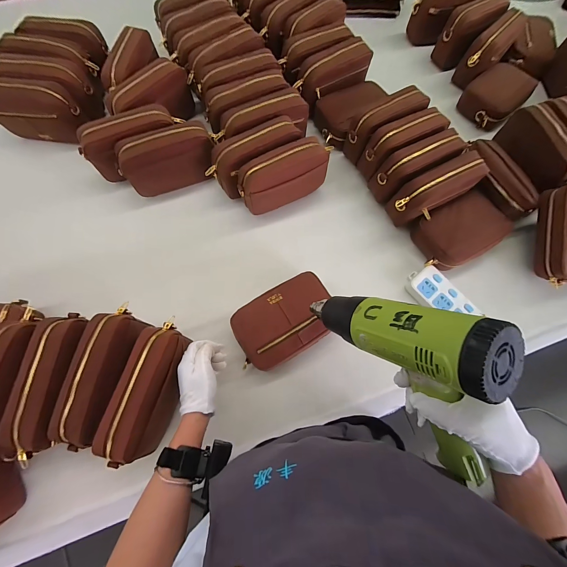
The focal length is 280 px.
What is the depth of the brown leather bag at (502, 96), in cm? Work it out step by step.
Endpoints: (521, 69), (469, 120)
True size ≈ 19.2 cm
Size in pixels = √((521 - 469)² + (120 - 69)²) = 73 px
Distance from the camera = focal length · true size / size in pixels = 280 · 19.2 / 73 = 73.6 cm
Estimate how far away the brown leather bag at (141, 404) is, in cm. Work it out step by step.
Endpoints: (172, 324), (109, 467)
True size ≈ 25.2 cm
Size in pixels = √((172 - 109)² + (467 - 324)²) = 156 px
Distance from the camera = focal length · true size / size in pixels = 280 · 25.2 / 156 = 45.2 cm
